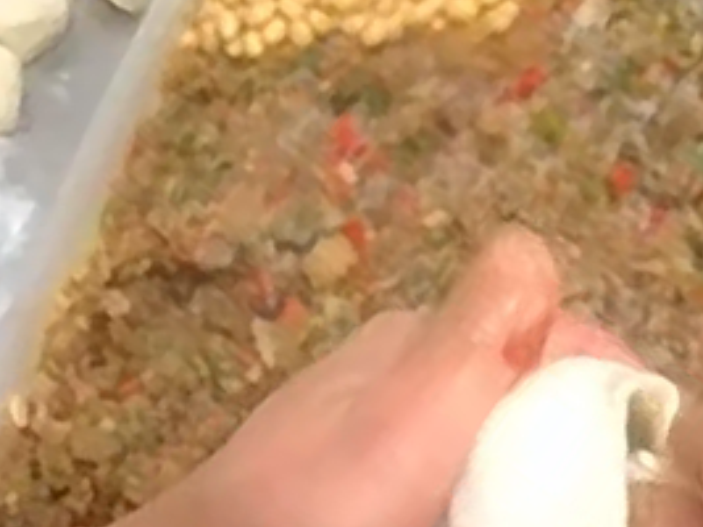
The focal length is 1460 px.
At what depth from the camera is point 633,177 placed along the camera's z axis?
49.5cm

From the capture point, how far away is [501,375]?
0.933ft

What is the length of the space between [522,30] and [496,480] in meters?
0.254

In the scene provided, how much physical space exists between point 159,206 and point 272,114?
0.167 feet

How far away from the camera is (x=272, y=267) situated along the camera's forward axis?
1.511 feet

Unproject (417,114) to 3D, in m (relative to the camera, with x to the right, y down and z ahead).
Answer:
(0.022, -0.050, 0.488)

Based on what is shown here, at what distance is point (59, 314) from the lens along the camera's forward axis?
0.467 meters

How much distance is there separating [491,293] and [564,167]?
0.698ft

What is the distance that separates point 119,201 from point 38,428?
8.5 centimetres

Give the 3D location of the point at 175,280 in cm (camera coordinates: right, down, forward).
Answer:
(-6.1, 0.6, 50.0)

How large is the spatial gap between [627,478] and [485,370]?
0.033 m

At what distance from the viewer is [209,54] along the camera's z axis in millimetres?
511

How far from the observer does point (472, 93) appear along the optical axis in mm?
492

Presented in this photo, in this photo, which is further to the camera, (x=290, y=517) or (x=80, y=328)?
(x=80, y=328)

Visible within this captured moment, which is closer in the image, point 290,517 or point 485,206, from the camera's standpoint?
point 290,517

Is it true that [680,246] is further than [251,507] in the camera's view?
Yes

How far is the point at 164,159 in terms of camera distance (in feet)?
1.607

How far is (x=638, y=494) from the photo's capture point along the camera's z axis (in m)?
0.276

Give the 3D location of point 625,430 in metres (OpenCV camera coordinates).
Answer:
(0.051, 0.031, 0.277)

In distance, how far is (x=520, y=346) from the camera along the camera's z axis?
28.0 cm

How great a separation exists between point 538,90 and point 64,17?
24.3 cm
